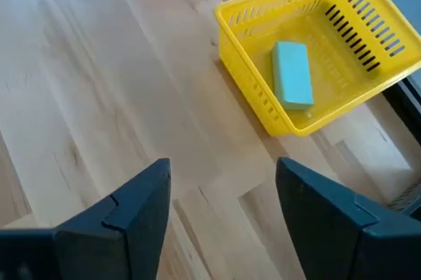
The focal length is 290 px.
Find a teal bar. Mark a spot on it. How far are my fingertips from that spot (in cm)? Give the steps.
Where the fingertips would meet: pixel (227, 170), depth ≈ 10.9 cm
Teal bar: pixel (292, 73), depth ≈ 25.3 cm
Forward = object depth - fingertip depth = 25.3 - 10.9 = 14.4 cm
Right of the fingertips ≈ 7.1 cm
Down from the fingertips ≈ -6.1 cm
Straight-line distance = √(forward² + right² + down²) = √(14.4² + 7.1² + (-6.1)²) = 17.2 cm
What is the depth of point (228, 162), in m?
0.235
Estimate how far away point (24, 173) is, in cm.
20.6
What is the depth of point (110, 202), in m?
0.072
